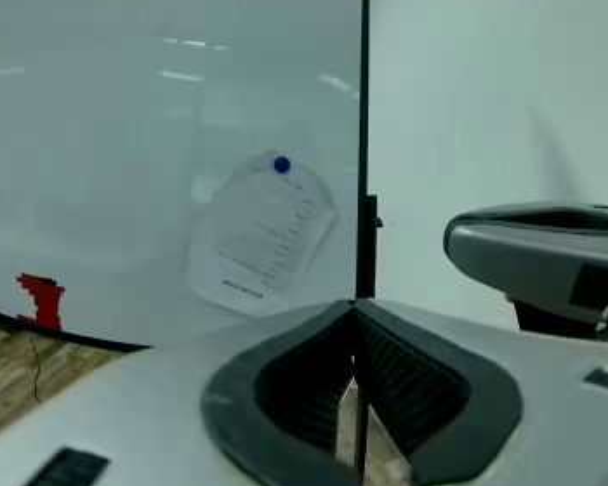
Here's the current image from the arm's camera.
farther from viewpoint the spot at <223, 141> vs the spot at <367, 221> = spot at <367, 221>
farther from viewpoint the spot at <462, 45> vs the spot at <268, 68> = spot at <462, 45>
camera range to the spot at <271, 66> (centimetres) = 43.3
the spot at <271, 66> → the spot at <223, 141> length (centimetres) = 17.7
